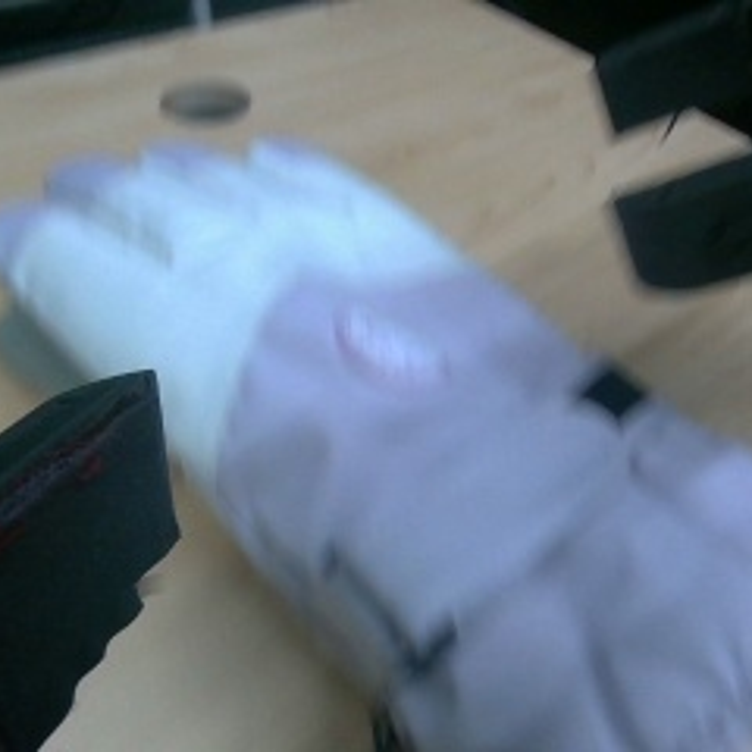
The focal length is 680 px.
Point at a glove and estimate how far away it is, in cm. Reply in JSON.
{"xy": [553, 562], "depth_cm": 14.4}
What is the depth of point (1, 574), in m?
0.058
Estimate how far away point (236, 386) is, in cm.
16.2
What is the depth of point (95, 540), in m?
0.071
